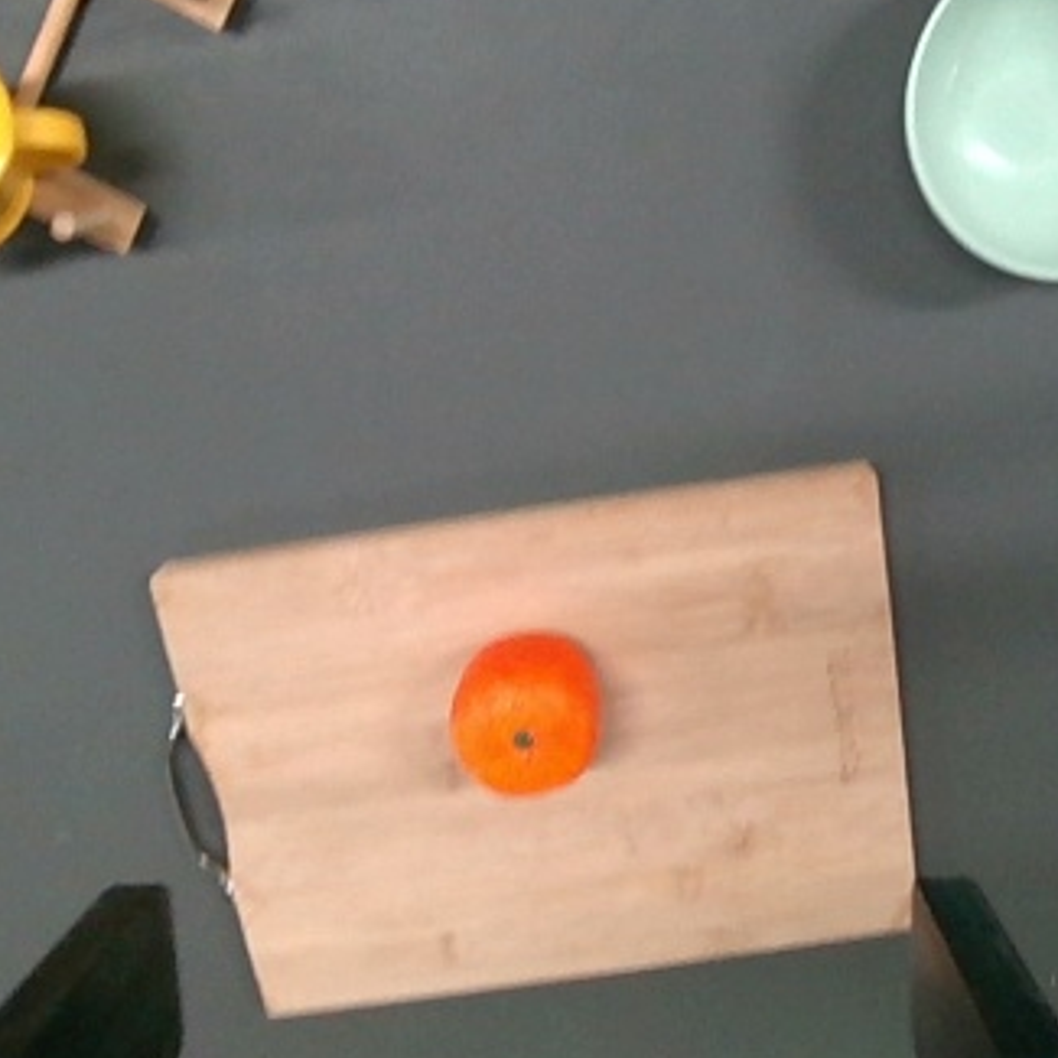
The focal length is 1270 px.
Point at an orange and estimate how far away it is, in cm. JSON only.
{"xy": [529, 708], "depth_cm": 53.0}
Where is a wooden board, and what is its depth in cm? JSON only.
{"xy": [737, 815], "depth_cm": 60.7}
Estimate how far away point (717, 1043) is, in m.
0.655
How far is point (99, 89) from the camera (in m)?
0.526
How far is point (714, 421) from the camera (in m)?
0.569
